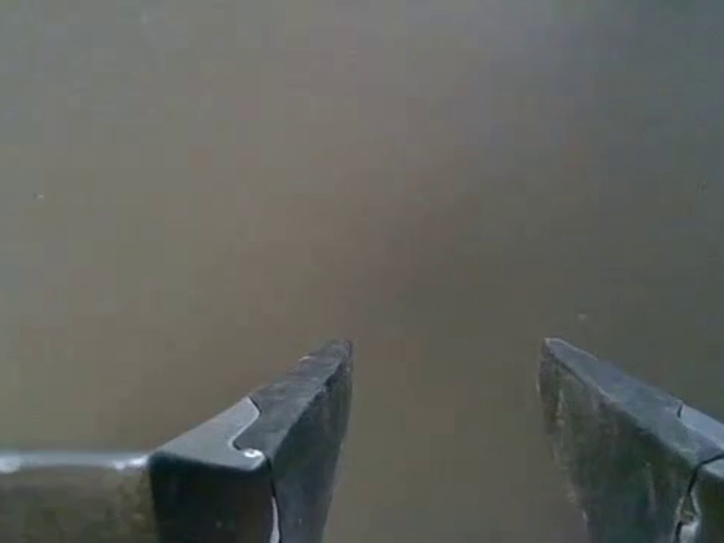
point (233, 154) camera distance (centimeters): 26.5
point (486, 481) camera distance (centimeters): 27.5
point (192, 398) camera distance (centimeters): 27.9
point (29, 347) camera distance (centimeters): 28.1
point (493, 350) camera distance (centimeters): 26.8
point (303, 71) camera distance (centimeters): 25.9
